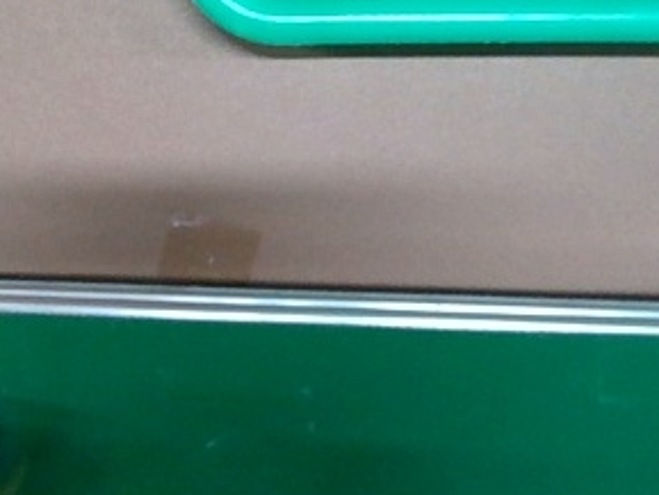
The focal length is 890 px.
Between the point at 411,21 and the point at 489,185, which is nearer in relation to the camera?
the point at 411,21

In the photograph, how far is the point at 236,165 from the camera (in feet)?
0.910

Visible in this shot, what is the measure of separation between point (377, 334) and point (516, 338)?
33mm

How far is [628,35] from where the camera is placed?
0.251 m

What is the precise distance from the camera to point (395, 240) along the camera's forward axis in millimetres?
284

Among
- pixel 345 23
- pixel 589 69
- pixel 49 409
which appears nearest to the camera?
pixel 49 409

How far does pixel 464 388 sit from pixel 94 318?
91mm

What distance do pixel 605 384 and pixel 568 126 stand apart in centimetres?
9.2

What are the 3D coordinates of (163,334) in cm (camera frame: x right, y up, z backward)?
(-4.1, -2.1, -21.2)

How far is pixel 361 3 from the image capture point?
25.0cm

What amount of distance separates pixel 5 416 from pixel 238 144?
11.0cm

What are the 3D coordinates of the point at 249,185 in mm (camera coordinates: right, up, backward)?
(-26, 19, -279)

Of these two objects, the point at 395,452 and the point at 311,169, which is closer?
the point at 395,452

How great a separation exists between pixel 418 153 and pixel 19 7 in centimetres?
13.2

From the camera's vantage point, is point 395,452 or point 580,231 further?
point 580,231

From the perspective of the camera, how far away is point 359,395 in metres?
0.217

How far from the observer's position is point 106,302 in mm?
216

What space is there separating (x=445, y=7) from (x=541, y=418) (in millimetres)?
113

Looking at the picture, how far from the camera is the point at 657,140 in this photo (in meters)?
0.281

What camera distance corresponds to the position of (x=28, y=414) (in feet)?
0.703

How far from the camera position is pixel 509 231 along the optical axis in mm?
285

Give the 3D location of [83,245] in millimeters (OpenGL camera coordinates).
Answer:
(-80, 1, -280)

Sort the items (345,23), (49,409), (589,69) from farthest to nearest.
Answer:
(589,69), (345,23), (49,409)
